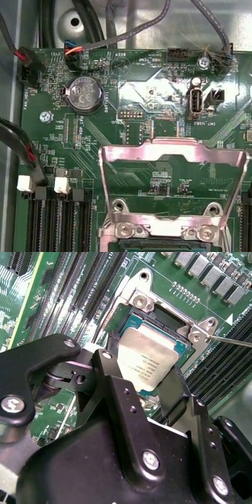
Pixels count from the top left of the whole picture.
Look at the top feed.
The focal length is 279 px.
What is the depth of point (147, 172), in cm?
16.5
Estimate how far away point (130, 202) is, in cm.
16.4
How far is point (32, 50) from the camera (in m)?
0.172
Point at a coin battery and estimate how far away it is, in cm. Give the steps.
Location: (82, 94)
Endpoints: (70, 80), (98, 108)
Apparent span = sqrt((98 - 70)^2 + (108 - 80)^2) = 40 px
Physical span ≈ 2.4 cm
Distance = focal length * physical span / apparent span = 279 * 2.4 / 40 = 16.7 cm
